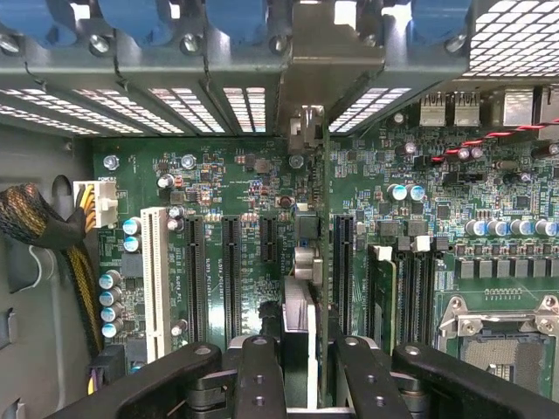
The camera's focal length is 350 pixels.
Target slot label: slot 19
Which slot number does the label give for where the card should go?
Slot 19
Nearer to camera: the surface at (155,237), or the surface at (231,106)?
surface at (231,106)
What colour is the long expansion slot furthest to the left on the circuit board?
White or cream
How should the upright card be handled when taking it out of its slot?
Hold it by the edges and pull straight out
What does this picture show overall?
A black robotic gripper reaches down to a card standing upright in a slot on a green circuit board inside a metal computer case.
